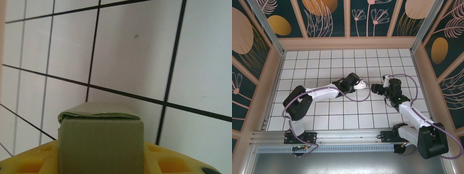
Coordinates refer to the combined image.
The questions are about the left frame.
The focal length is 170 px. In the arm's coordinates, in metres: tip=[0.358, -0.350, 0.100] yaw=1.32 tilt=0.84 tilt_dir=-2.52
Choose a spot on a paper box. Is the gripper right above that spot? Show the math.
Paper box: pixel (101, 133)
Spot straight below the gripper: (158, 127)
Offset right in the picture ≈ 0.016 m (measured parallel to the ground, though from here the point appears left of the landing spot)
Offset up in the picture ≈ 0.014 m (measured parallel to the ground, though from here the point appears below the landing spot)
Picture right, in the arm's axes = (cos(yaw), sin(yaw)) = (cos(1.32), sin(1.32)) = (0.248, 0.969)
Picture up, in the arm's axes = (-sin(yaw), cos(yaw)) = (-0.969, 0.248)
Move = offset right · picture right + offset up · picture up = 0.016 · (0.248, 0.969) + 0.014 · (-0.969, 0.248) = (-0.010, 0.019) m
New position = tip + move = (0.358, -0.350) + (-0.010, 0.019) = (0.348, -0.331) m
Distance to move = √((-0.010)² + 0.019²) = 0.021 m
Lined up (within 0.02 m)? 0.021 ≥ 0.02, so no
